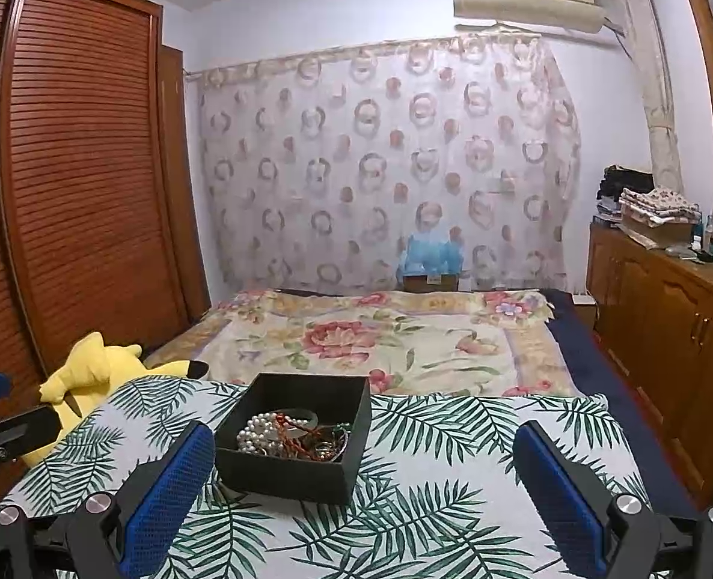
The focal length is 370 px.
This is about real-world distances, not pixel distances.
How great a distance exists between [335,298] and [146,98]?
118.0 centimetres

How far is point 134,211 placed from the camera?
1.17 meters

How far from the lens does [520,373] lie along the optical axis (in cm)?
92.8

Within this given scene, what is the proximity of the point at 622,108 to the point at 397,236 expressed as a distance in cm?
167.8

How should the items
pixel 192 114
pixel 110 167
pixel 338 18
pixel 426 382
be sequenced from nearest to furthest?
1. pixel 426 382
2. pixel 110 167
3. pixel 338 18
4. pixel 192 114

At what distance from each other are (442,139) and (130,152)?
1.60 meters

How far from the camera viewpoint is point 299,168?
214.7 centimetres

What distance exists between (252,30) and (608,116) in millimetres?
2272

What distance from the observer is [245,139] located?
84.31 inches

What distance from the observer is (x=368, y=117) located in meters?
1.99

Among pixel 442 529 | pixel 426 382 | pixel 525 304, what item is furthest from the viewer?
pixel 525 304

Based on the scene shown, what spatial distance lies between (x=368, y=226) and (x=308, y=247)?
397 mm

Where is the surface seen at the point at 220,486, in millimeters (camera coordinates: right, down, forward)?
(-135, 190, 309)

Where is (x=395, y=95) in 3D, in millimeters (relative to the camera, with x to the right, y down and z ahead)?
(216, -1129, 1926)

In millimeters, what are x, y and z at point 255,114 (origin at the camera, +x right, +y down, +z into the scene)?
(-631, -1108, 2083)

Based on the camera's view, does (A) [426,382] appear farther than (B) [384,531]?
Yes

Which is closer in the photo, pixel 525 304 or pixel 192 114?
pixel 525 304

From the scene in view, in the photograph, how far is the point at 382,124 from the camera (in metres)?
2.00

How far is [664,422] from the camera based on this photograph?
1049 millimetres

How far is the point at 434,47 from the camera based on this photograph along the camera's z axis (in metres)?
1.79

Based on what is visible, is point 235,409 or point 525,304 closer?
point 235,409

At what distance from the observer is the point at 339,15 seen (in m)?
1.82

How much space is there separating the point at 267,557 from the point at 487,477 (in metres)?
0.21
